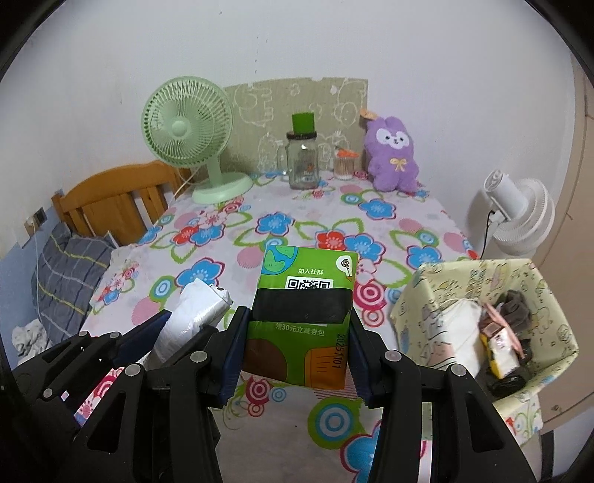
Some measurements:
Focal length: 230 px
Distance from camera to the pale patterned storage box at [427, 294]: does it exceed 10 in?
[1] Yes [2] No
=> 2
Distance from camera to the spot at [262, 276]: does it exceed 7.6 in?
[1] Yes [2] No
=> 2
Distance from camera to the purple plush bunny at [392, 158]: does it exceed 9 in?
[1] Yes [2] No
=> 1
Distance from camera to the spot at [319, 345]: does it exceed 7.3 in?
[1] Yes [2] No
=> 2
Distance from camera to the green tissue pack at [304, 316]: does it exceed 9 in?
[1] Yes [2] No
=> 2
